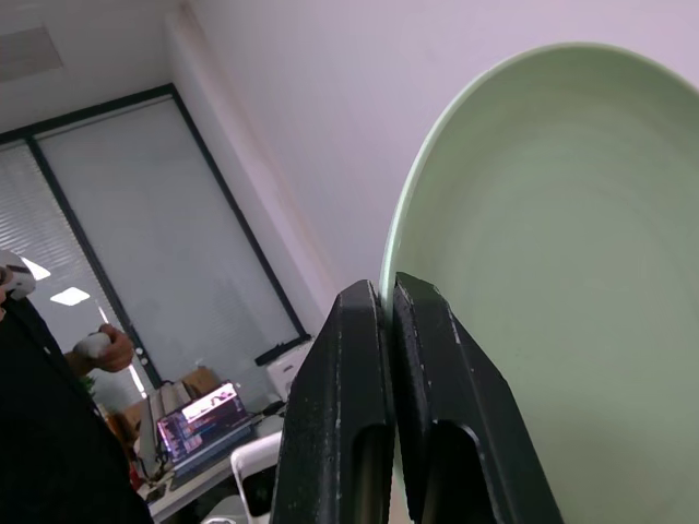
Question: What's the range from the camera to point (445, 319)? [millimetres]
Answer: 75

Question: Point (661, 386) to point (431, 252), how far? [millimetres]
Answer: 90

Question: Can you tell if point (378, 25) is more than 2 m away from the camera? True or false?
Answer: false

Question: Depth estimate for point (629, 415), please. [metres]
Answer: 0.129

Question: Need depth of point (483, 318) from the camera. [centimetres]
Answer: 12.3

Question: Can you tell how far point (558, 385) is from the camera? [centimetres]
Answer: 12.6

